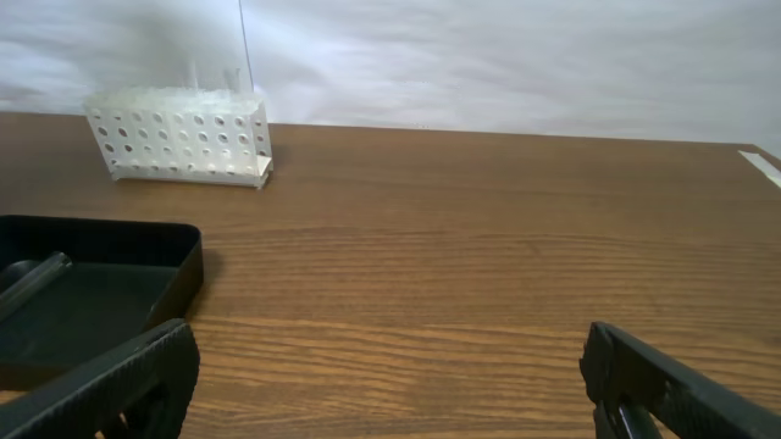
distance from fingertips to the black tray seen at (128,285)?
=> ~306 millimeters
